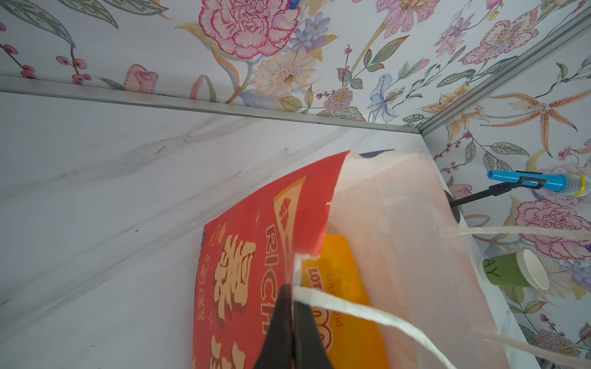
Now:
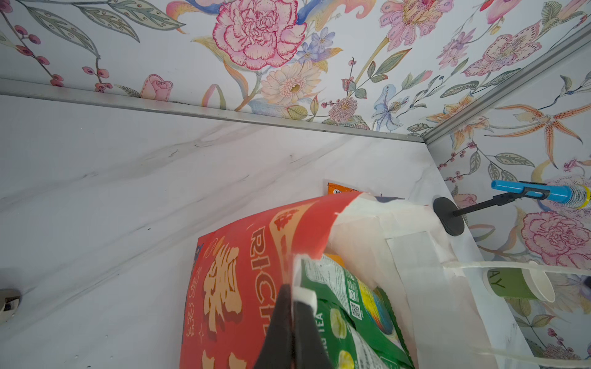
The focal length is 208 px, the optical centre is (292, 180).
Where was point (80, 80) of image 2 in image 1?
[54, 71]
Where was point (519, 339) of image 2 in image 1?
[513, 325]
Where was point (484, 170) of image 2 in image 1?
[479, 160]
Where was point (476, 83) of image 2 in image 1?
[473, 72]
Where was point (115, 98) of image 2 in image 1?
[95, 91]
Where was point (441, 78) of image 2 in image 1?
[438, 67]
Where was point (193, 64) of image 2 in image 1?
[179, 53]
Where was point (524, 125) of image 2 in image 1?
[519, 114]
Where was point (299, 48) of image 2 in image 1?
[292, 35]
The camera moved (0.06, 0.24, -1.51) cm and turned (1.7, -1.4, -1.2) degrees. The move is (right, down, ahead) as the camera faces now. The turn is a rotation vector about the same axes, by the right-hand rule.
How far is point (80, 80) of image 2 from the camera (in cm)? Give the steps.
Match in image 1: (54, 71)
Lens distortion: small, but non-square pixels can throw off triangulation
Depth by eye ≈ 34.4 cm
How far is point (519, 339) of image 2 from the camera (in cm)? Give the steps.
Match in image 1: (513, 325)
Lens distortion: small, but non-square pixels can throw off triangulation
Depth by eye ≈ 56.2 cm
